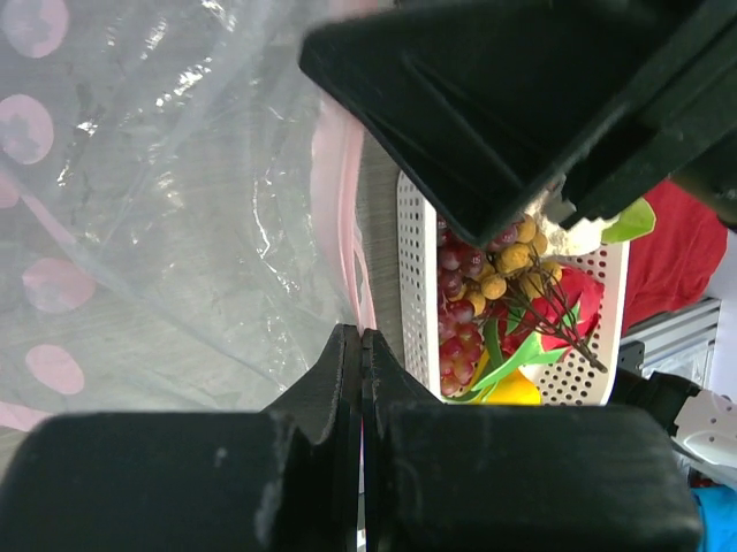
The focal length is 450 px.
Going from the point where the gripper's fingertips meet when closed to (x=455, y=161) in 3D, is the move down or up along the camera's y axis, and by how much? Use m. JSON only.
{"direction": "up", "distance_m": 0.050}

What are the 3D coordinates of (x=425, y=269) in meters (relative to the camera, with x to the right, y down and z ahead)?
(0.042, -0.007, 0.341)

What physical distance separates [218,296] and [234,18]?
0.679 feet

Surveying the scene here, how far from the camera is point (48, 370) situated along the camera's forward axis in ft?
1.042

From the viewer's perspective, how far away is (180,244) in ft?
1.120

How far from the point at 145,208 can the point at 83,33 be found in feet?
0.375

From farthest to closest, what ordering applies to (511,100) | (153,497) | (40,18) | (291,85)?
(291,85) > (40,18) > (511,100) > (153,497)

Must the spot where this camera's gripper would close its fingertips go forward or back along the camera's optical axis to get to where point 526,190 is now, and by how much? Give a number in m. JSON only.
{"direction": "back", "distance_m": 0.043}

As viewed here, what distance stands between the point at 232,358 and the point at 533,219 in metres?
0.294

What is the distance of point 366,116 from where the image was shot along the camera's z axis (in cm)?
13.0

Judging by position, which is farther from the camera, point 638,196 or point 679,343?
point 679,343

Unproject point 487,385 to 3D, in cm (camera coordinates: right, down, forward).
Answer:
(10.4, 9.5, 39.9)

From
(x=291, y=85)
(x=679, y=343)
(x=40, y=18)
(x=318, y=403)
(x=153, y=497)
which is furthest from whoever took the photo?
(x=679, y=343)

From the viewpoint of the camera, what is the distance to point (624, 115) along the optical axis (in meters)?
0.091

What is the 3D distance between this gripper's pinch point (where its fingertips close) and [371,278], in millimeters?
272

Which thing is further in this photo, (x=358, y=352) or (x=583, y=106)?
(x=358, y=352)

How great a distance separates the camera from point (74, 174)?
29.9 cm

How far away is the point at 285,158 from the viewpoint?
35.6 cm

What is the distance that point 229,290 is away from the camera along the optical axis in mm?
367

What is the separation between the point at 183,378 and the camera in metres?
0.365

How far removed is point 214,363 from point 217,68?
23.0 centimetres

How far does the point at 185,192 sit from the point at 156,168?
0.026 m

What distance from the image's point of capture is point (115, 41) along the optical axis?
0.292 meters

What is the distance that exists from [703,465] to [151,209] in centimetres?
60.7

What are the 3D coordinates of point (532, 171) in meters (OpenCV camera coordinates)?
(0.038, -0.025, 0.106)

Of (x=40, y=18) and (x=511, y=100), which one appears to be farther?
(x=40, y=18)

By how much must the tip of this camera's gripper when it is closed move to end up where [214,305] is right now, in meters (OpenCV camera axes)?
(-0.122, 0.003, 0.215)
